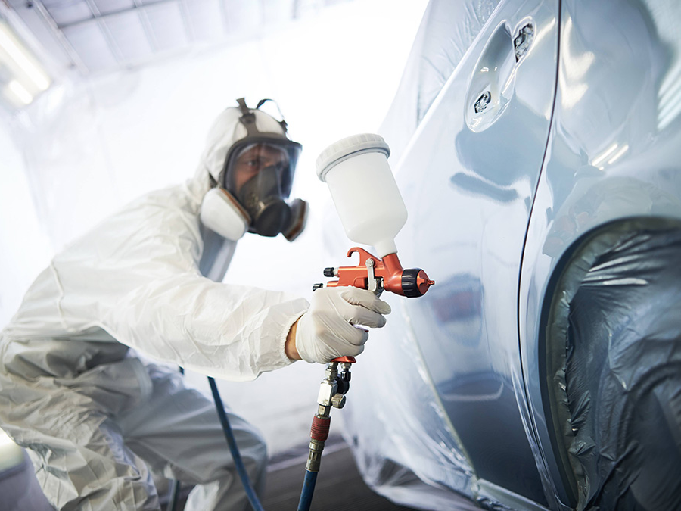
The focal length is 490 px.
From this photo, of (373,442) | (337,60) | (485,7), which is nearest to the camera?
(485,7)

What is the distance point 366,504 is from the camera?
1688 millimetres

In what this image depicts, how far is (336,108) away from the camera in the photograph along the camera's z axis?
237cm

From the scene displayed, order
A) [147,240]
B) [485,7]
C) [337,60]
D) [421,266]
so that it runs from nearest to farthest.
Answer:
[485,7] < [421,266] < [147,240] < [337,60]

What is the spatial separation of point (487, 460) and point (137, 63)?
8.06 feet

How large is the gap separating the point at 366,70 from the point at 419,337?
1.55 metres

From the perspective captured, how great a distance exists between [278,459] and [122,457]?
1303 millimetres

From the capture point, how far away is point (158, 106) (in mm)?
2579

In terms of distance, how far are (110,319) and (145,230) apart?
279mm

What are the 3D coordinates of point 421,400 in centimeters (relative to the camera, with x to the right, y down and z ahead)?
(20, 36, 123)

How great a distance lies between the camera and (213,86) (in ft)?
8.48

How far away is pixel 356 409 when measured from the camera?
6.85 feet

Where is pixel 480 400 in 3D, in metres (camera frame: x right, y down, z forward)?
(0.26, 0.26, 0.89)

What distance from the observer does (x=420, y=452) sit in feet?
4.56

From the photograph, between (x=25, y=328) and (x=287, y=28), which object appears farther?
(x=287, y=28)

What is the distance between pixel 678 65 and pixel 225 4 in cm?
218

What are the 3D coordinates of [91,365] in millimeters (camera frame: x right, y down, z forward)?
(-795, 351, 1558)

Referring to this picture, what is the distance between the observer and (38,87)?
238 cm

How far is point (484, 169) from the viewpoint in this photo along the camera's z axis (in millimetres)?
759

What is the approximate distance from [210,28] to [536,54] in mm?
2109

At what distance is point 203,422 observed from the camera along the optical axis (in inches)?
71.1

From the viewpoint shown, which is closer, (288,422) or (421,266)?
(421,266)
